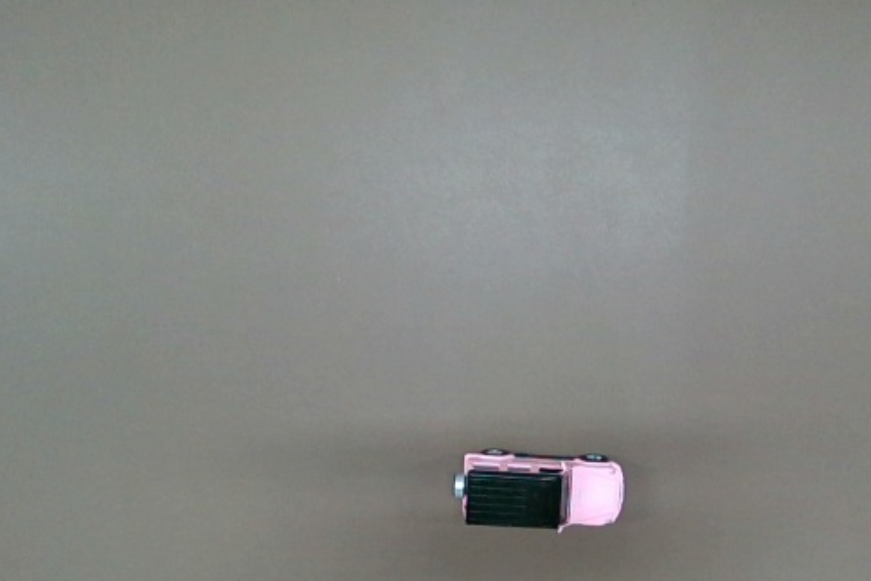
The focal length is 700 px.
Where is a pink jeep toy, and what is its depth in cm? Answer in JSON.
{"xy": [506, 490], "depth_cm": 51.8}
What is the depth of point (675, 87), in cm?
53.4
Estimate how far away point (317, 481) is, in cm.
56.8
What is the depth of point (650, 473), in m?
0.570
